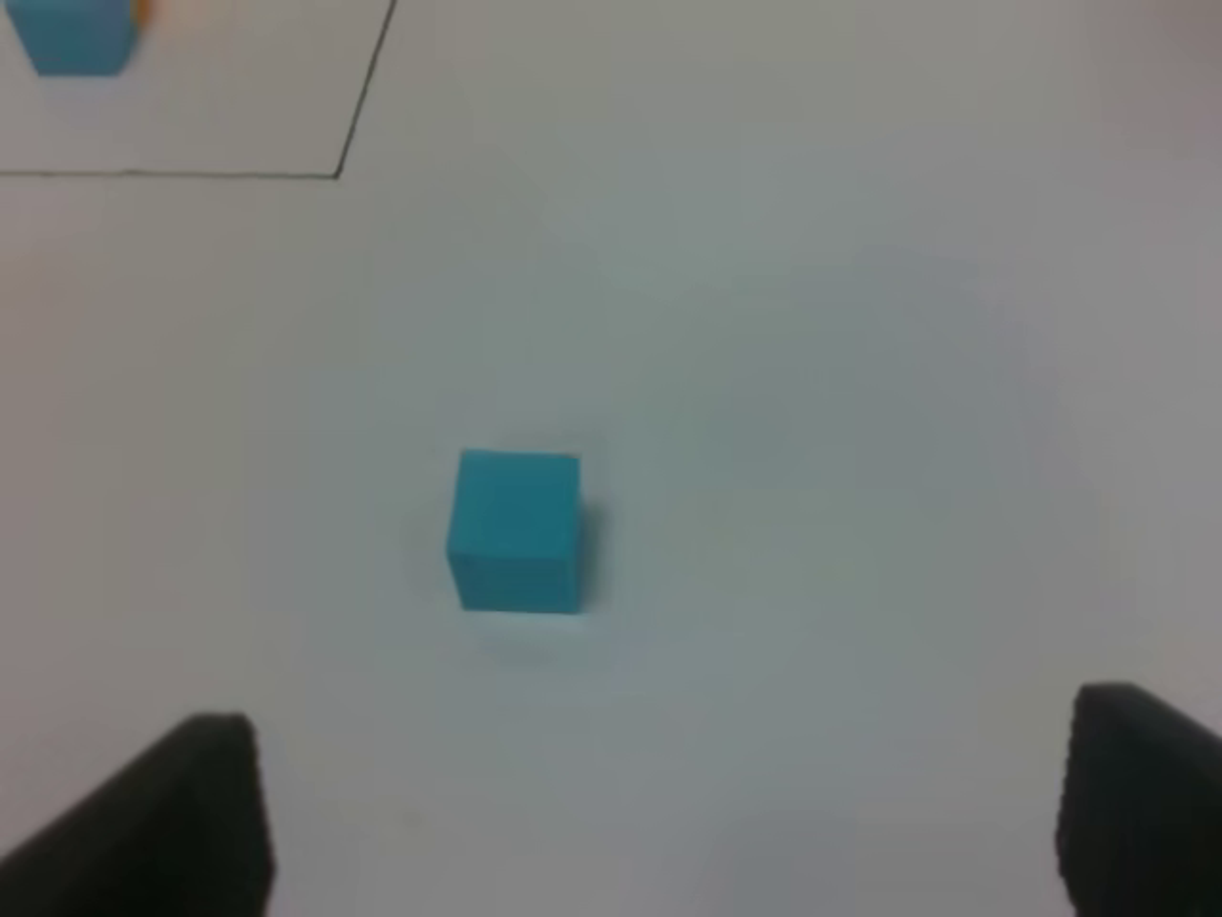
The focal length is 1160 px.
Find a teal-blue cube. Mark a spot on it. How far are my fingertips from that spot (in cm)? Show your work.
Where the fingertips would meet: at (639, 749), depth ≈ 12.0 cm
Teal-blue cube: at (516, 520), depth ≈ 37.7 cm
Forward = object depth - fingertip depth = 37.7 - 12.0 = 25.7 cm
Right of the fingertips ≈ -3.5 cm
Down from the fingertips ≈ -1.0 cm
Total distance = √(forward² + right² + down²) = √(25.7² + (-3.5)² + (-1.0)²) = 26.0 cm
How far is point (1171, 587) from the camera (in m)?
0.40
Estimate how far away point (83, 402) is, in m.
0.45
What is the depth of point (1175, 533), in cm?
40.8
